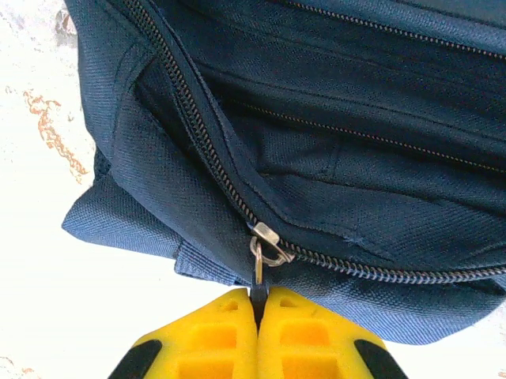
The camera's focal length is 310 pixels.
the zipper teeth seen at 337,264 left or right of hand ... Right
